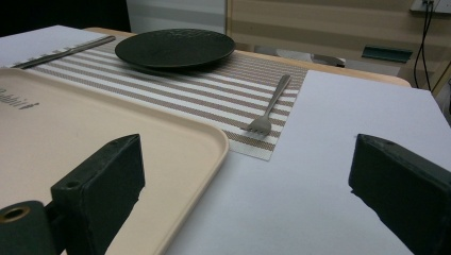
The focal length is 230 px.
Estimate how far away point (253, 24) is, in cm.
137.0
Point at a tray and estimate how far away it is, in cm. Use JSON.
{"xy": [70, 118], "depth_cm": 25.6}
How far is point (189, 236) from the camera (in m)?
0.154
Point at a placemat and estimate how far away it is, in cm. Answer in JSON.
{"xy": [219, 92], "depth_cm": 31.6}
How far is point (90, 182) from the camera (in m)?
0.060
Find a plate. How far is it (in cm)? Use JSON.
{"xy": [169, 48], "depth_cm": 42.9}
